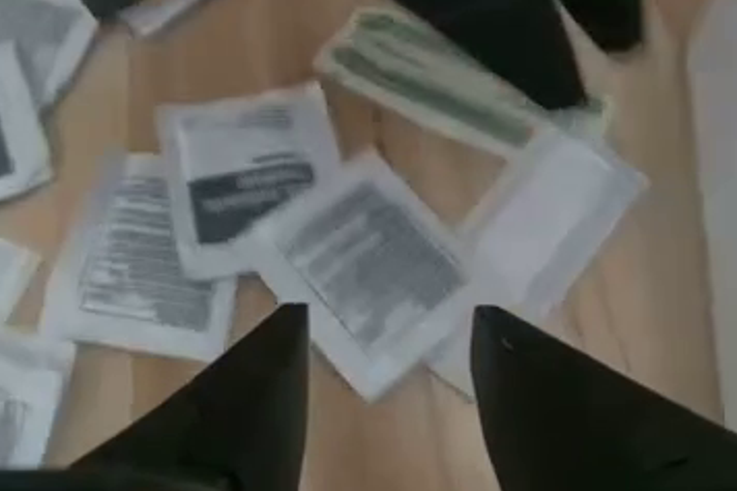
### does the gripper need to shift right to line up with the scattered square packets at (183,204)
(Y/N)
N

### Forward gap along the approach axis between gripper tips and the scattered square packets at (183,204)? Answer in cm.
8.2cm

